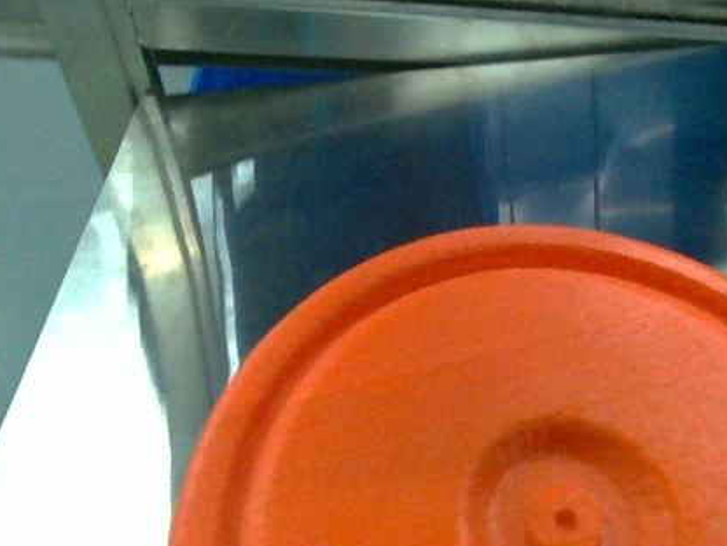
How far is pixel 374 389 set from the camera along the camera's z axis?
85 mm

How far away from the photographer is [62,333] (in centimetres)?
37.4

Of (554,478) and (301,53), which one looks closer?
(554,478)

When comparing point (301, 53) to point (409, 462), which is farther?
point (301, 53)

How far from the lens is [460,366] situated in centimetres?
8.5

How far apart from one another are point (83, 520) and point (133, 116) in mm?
359

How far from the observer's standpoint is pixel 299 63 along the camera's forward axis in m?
0.606

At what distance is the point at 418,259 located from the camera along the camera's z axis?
89 mm

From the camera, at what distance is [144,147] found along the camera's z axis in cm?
52.3

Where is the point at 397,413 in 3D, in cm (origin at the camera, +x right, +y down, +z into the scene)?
(0.4, 1.7, 8.3)

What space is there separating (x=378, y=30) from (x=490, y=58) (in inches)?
3.92

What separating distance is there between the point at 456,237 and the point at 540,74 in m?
0.520

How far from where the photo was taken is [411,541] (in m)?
0.075

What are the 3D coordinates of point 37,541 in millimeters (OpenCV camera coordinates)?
(-127, 105, 282)

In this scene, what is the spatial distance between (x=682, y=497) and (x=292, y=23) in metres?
0.555

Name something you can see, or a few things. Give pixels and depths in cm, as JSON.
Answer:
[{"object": "orange disc", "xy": [565, 476], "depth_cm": 7.7}]

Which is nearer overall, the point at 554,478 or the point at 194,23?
the point at 554,478

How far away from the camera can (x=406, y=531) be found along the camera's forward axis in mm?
76
